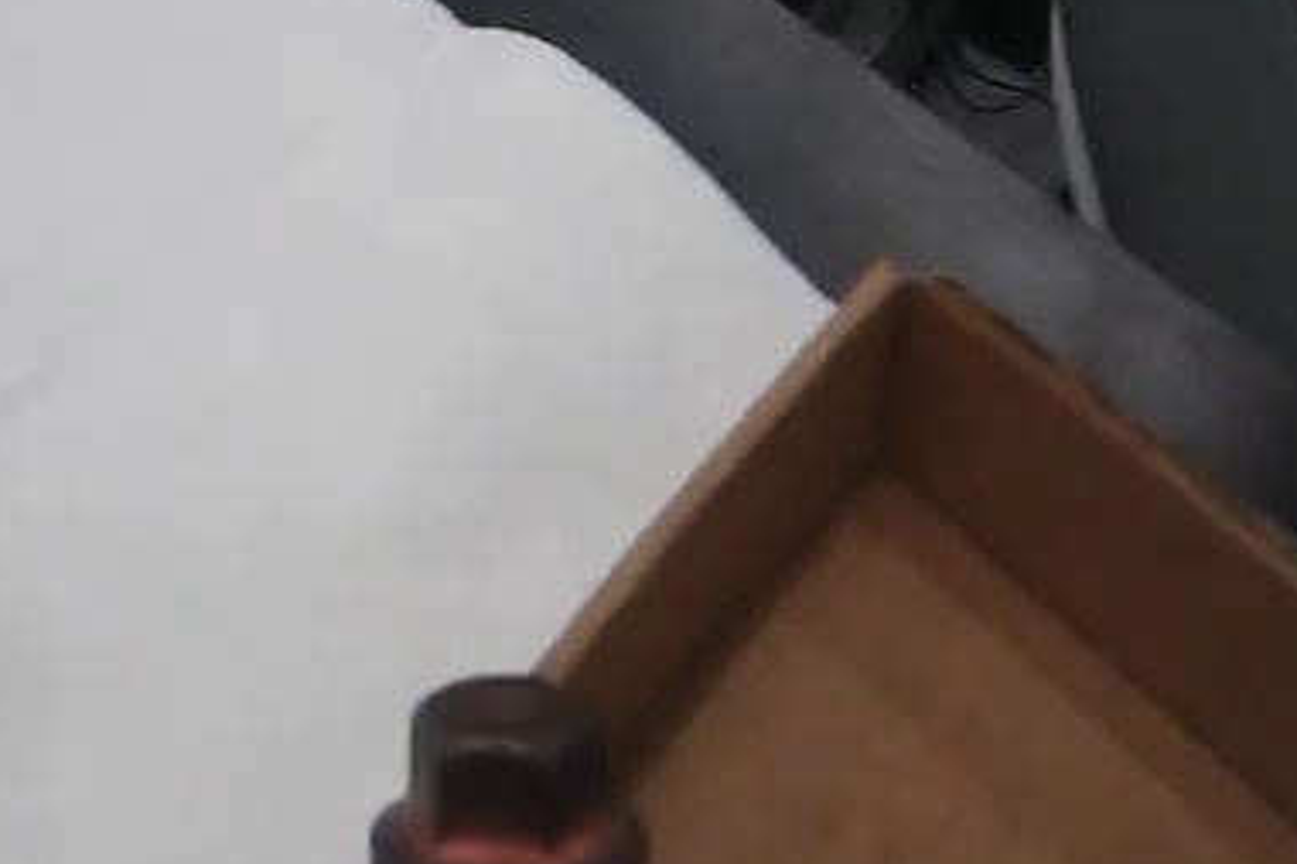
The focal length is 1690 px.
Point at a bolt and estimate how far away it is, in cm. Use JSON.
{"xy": [503, 770], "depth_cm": 10.8}
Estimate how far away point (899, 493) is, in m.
0.318
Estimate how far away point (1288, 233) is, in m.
0.374
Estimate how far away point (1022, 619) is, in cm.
30.3
